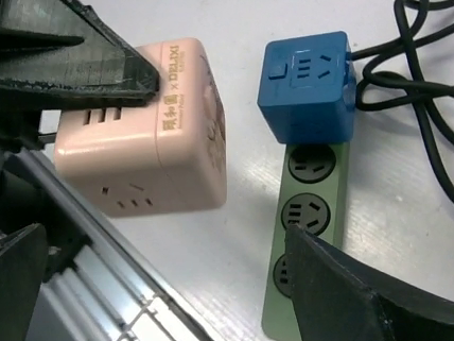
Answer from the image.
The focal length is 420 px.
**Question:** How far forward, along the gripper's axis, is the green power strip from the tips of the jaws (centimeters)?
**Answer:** 13.6

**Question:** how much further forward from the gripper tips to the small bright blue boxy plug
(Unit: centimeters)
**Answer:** 15.7

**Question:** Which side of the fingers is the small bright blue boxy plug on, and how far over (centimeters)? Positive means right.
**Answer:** 9.4

